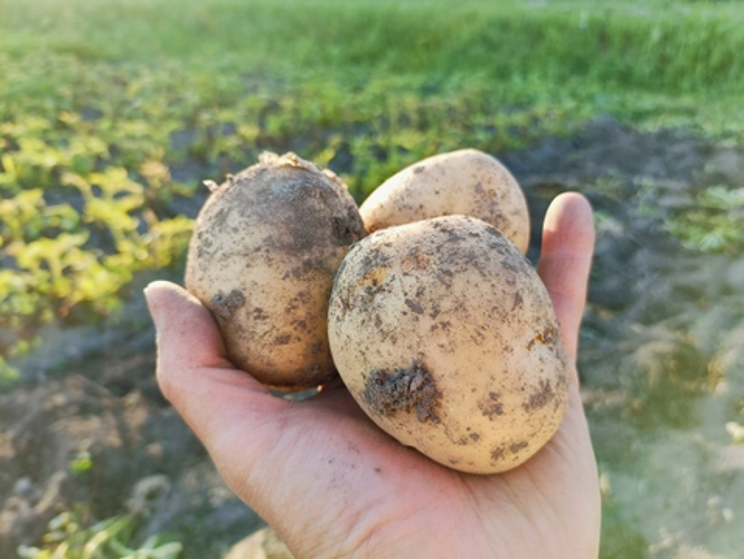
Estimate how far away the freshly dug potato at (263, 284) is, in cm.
18.8
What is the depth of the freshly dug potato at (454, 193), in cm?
22.2
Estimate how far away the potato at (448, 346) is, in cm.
16.9
